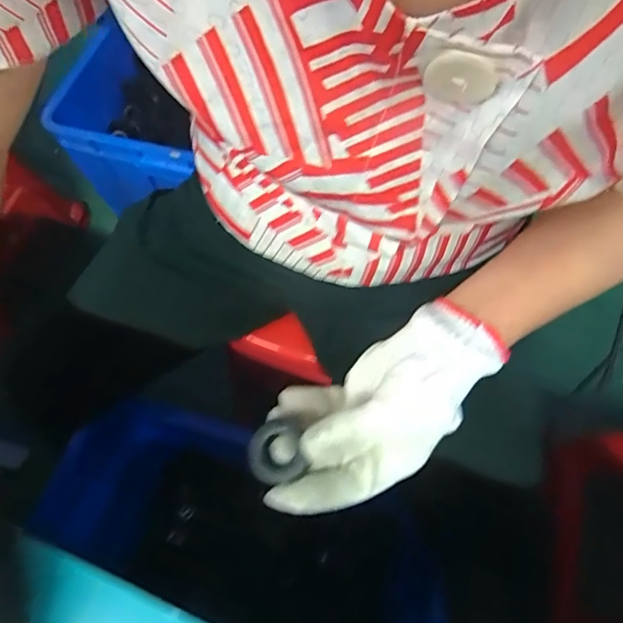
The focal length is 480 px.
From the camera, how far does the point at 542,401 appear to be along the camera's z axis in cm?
69.2

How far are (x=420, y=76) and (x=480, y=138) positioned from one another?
0.040 metres

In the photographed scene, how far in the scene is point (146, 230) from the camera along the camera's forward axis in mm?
503

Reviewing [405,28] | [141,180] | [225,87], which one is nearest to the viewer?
[405,28]

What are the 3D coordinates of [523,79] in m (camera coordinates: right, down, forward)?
(0.089, -0.097, 0.200)

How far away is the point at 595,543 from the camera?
0.552 m

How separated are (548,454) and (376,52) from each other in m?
0.617

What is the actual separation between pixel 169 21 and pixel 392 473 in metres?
0.275

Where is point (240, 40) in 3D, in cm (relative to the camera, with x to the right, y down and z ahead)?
(-3.4, -12.9, 22.9)

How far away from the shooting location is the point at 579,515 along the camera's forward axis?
0.581 meters

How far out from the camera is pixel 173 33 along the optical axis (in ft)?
0.732

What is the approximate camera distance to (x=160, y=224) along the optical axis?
49.2 cm

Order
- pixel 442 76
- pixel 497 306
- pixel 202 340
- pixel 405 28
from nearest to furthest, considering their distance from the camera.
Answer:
1. pixel 405 28
2. pixel 442 76
3. pixel 497 306
4. pixel 202 340

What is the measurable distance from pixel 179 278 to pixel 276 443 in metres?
0.227

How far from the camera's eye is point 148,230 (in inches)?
19.77

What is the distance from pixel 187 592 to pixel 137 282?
0.540m

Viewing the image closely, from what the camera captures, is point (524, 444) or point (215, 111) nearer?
point (215, 111)

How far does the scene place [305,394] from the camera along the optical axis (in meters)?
0.318

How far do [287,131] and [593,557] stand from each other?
1.906ft

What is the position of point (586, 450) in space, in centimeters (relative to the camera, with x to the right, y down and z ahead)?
(35.6, 18.0, 62.1)

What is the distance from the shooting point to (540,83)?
0.651ft

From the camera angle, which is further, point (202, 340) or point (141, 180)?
point (141, 180)

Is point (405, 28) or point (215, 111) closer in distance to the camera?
point (405, 28)
